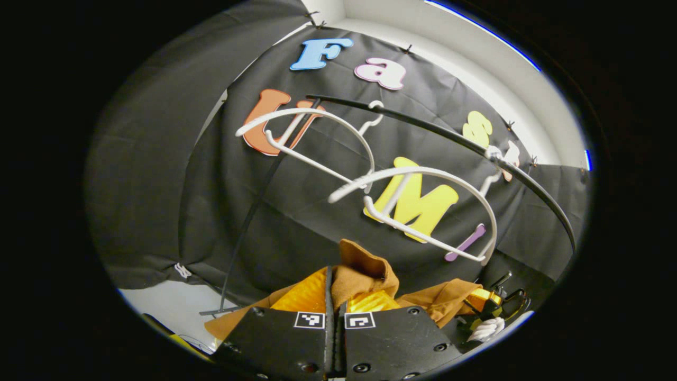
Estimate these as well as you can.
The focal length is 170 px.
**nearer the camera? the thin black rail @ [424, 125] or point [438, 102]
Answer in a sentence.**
In this photo, of the thin black rail @ [424, 125] and point [438, 102], the one closer to the camera is the thin black rail @ [424, 125].

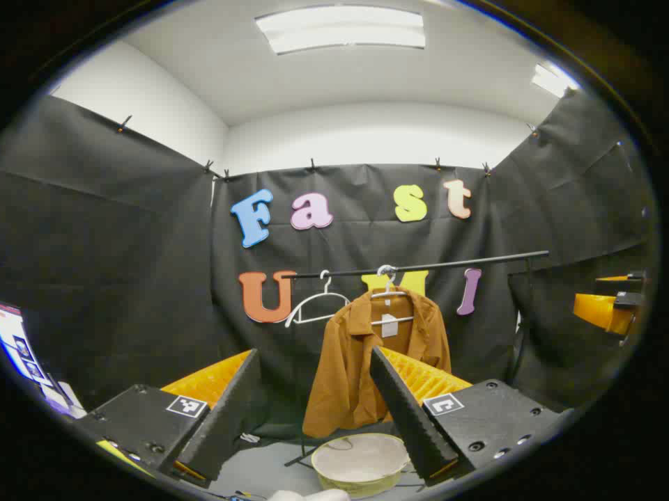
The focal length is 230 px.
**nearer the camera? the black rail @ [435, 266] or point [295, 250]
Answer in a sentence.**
In this photo, of the black rail @ [435, 266] and point [295, 250], the one closer to the camera is the black rail @ [435, 266].

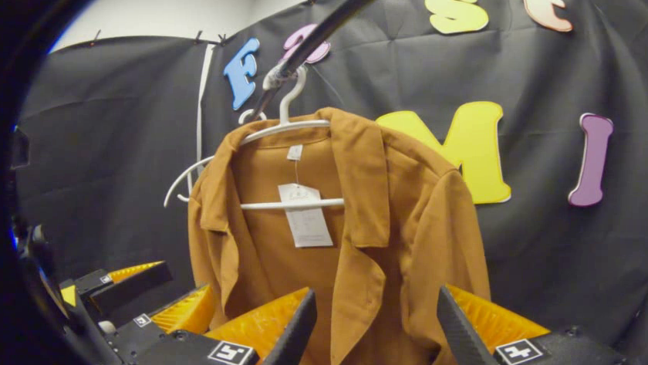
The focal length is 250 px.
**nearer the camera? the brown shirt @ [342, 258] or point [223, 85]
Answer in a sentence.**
In this photo, of the brown shirt @ [342, 258] and point [223, 85], the one closer to the camera is the brown shirt @ [342, 258].

